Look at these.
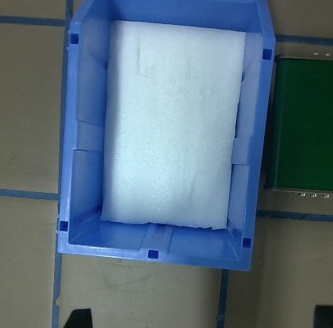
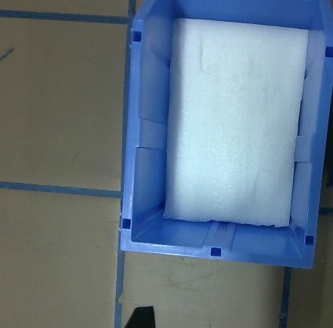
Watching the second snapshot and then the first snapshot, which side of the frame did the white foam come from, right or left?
right
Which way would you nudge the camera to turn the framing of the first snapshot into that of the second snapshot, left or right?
left
